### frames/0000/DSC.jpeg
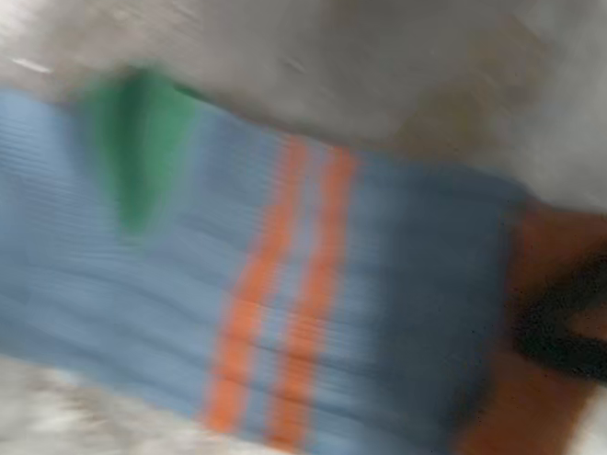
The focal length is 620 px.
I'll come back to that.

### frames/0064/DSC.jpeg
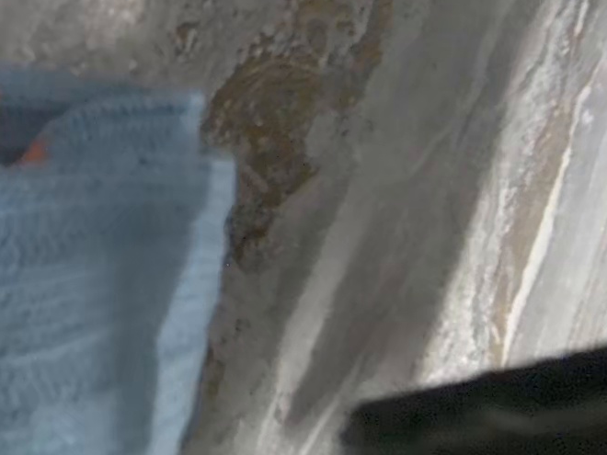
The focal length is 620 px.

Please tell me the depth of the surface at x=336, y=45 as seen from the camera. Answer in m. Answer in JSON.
{"result_m": 0.116}
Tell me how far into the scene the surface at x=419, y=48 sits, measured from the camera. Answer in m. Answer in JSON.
{"result_m": 0.133}
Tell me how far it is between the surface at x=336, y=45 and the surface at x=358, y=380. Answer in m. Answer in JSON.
{"result_m": 0.065}
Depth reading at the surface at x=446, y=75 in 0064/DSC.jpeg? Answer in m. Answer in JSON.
{"result_m": 0.140}
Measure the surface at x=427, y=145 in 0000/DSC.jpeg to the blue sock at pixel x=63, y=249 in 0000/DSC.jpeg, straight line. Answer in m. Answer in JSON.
{"result_m": 0.127}
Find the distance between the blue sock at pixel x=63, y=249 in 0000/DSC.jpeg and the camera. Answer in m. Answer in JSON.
{"result_m": 0.203}
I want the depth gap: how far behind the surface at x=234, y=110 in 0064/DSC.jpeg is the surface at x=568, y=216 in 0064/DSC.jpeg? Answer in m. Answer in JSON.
{"result_m": 0.087}
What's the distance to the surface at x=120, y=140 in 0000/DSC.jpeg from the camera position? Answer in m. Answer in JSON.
{"result_m": 0.207}
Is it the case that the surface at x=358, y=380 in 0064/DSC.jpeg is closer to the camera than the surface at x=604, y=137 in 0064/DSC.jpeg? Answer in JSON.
{"result": true}
